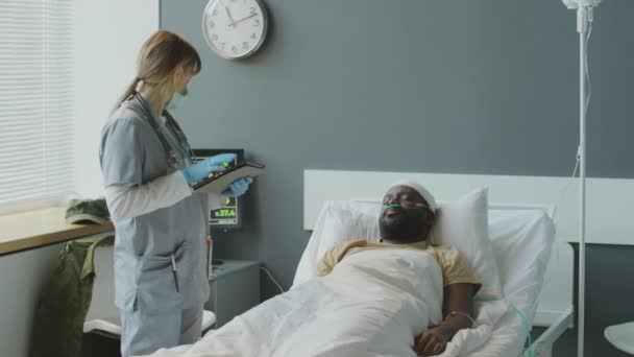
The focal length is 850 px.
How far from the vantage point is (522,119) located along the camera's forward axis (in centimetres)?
345

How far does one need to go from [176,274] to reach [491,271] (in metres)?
1.08

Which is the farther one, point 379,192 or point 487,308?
point 379,192

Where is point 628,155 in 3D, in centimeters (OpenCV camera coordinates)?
(121, -9, 331)

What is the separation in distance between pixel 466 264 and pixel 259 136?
1.34 meters

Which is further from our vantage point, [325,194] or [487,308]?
[325,194]

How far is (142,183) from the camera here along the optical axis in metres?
2.63

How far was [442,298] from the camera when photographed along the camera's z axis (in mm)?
2787

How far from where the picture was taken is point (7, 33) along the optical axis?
12.1ft

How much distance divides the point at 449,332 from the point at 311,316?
0.43 metres

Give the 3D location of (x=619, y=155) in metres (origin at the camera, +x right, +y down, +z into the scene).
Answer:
(1.18, -0.09, 3.32)

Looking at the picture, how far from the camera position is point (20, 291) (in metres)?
3.24

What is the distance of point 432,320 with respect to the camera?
2.64 meters

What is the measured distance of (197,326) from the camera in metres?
2.78

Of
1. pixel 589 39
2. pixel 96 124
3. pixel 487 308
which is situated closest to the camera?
pixel 487 308

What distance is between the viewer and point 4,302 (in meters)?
3.16

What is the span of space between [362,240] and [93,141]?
1.71 metres

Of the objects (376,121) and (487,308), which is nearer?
(487,308)

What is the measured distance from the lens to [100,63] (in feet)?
13.4

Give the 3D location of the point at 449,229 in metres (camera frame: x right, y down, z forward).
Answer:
(0.48, 0.18, 3.06)

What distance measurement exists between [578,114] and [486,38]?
479 millimetres

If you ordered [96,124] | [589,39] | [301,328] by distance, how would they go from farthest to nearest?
[96,124] > [589,39] > [301,328]

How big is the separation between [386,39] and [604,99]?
0.93m
